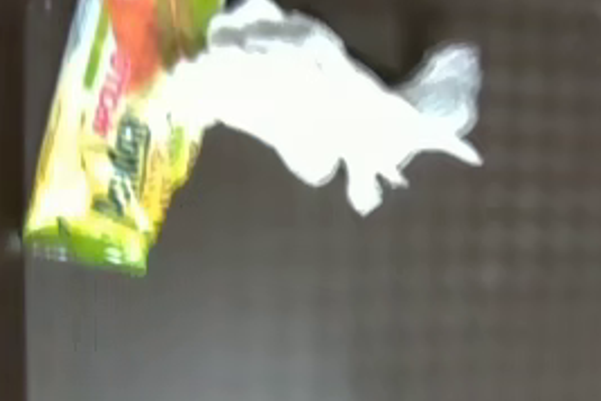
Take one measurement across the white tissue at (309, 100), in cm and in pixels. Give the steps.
Physical span: about 12.9 cm
Opposite edges: (178, 64), (469, 144)
Span in pixels = sqrt((469 - 178)^2 + (144 - 64)^2) = 302 px
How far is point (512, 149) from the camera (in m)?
0.332
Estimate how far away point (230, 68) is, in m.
0.272
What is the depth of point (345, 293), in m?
0.316
